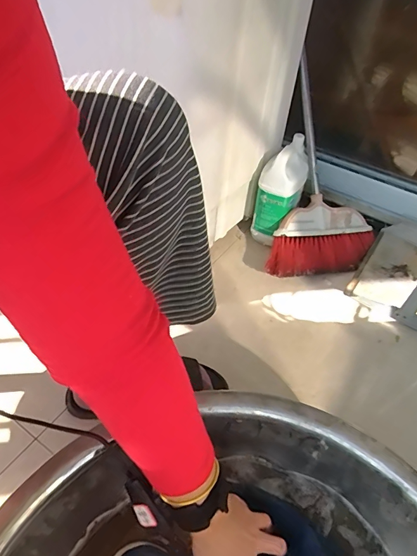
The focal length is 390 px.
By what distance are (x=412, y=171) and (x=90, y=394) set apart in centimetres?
153.6

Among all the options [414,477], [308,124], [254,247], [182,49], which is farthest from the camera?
[254,247]

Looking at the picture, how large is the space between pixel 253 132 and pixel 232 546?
696mm

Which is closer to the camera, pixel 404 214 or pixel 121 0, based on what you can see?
pixel 121 0

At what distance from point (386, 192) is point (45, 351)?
3.291 ft

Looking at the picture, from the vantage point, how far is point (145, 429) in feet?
1.035

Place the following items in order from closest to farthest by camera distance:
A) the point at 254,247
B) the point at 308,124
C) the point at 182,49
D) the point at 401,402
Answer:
the point at 182,49 → the point at 401,402 → the point at 308,124 → the point at 254,247

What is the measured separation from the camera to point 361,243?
3.113ft

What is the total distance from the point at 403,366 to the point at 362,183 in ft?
1.665

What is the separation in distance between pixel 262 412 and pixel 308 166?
614 millimetres

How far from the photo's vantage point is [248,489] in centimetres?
54.3

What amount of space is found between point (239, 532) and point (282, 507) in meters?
0.107

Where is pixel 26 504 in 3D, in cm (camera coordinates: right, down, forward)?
(-19.0, 23.6, 41.6)

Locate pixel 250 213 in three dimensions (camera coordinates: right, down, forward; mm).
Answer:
(107, -164, 1000)

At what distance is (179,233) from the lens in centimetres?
45.1

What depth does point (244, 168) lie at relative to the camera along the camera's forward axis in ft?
2.751

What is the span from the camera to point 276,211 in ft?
2.962

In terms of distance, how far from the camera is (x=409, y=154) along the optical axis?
1368 mm

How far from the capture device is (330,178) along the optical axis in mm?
1106

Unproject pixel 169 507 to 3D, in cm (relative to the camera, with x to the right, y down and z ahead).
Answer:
(-3.7, 21.7, 37.7)

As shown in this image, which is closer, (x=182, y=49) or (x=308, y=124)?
(x=182, y=49)

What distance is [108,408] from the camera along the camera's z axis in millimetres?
309
